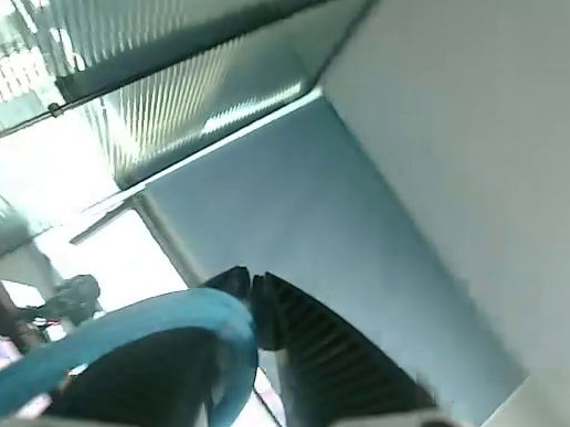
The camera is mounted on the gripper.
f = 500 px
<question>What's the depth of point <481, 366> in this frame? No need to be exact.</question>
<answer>2.2 meters</answer>
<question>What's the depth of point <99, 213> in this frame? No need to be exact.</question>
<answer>2.0 meters</answer>
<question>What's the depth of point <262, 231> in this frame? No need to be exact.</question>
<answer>2.1 meters</answer>
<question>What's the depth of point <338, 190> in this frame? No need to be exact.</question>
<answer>2.2 meters</answer>
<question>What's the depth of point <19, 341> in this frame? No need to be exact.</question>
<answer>1.1 meters</answer>
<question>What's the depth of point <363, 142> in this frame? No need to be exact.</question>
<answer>2.2 meters</answer>
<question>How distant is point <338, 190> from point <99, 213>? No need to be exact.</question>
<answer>1.0 meters</answer>
